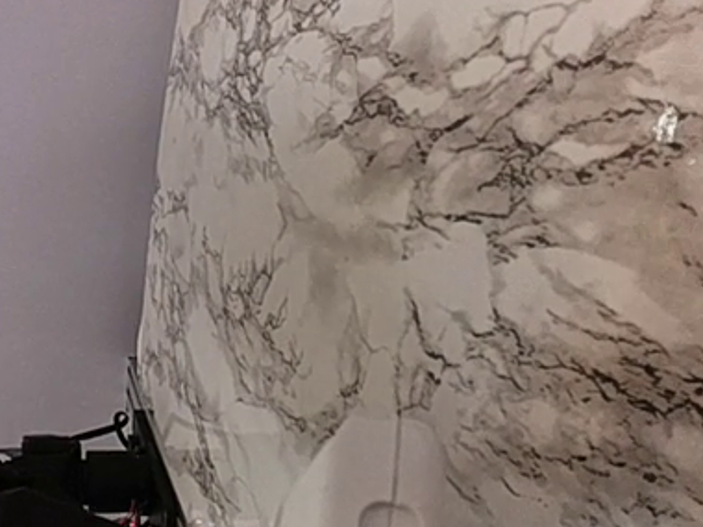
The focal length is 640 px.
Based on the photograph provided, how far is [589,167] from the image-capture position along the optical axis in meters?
0.136

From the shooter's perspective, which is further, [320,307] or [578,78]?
[320,307]

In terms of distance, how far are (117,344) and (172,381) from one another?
270 mm

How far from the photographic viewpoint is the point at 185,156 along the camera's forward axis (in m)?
0.514

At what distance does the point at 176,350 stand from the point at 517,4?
0.421m

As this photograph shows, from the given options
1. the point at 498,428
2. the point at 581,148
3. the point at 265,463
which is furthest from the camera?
the point at 265,463

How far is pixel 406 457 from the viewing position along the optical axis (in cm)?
7.6

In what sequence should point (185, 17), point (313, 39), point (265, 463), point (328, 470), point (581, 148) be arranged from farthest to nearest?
point (185, 17), point (265, 463), point (313, 39), point (581, 148), point (328, 470)

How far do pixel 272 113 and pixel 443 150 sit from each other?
0.534 ft

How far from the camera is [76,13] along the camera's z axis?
637 mm

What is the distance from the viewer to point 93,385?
741 millimetres

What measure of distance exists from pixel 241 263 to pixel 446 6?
210mm

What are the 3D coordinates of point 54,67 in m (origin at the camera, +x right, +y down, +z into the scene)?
(-0.330, -0.221, 0.638)

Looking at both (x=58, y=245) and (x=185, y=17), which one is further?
(x=58, y=245)

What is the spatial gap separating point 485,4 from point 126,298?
0.651 m

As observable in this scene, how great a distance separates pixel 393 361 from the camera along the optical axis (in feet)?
0.681

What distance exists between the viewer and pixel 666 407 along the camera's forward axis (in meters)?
0.113

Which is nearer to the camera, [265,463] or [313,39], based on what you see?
[313,39]

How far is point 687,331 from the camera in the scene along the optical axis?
111 mm

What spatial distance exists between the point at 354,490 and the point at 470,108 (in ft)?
0.431

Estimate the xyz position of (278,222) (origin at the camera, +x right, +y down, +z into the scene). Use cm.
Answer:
(-3.5, -2.0, 30.8)

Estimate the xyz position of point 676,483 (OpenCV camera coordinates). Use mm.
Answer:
(64, 42, 109)

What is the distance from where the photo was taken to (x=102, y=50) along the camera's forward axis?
65.7 centimetres
